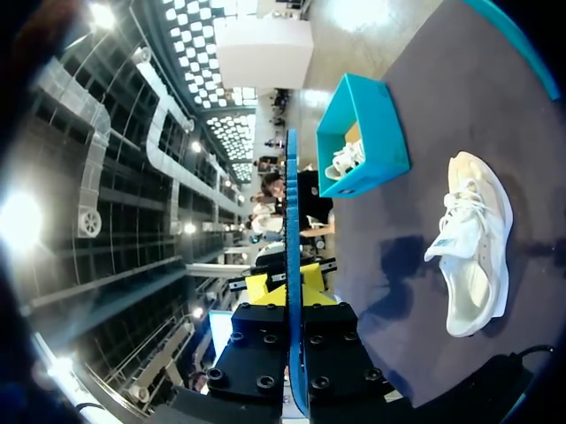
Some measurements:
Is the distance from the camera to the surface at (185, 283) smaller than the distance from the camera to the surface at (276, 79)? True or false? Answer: False.
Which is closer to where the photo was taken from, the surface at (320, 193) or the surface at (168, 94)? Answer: The surface at (320, 193).
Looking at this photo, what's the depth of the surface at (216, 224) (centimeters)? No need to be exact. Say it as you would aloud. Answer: Six hundred eighty-seven centimetres.
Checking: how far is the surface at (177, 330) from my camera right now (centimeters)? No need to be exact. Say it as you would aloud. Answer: Four hundred fifty-one centimetres.
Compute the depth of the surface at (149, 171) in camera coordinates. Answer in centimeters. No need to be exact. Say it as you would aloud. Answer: Four hundred eight centimetres.
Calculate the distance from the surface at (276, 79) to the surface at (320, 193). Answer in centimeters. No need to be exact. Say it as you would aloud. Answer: Five hundred seventy-nine centimetres.
